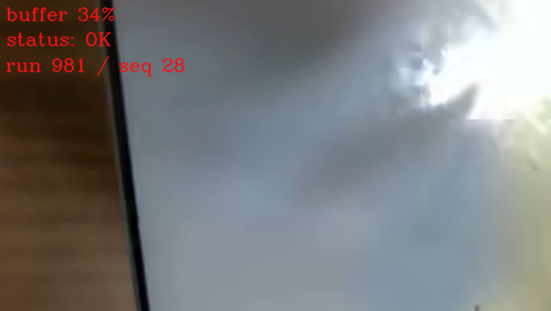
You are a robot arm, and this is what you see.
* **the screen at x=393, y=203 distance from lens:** 7.1cm
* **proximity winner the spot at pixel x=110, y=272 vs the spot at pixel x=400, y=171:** The spot at pixel x=400, y=171
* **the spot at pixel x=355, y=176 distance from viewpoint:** 7.1cm
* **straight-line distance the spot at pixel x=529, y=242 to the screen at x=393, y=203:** 2.1cm
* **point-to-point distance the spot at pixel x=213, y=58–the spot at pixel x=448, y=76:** 3.0cm
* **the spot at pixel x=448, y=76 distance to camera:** 6.6cm
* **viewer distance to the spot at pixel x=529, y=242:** 7.0cm
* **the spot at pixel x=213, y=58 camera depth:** 7.0cm
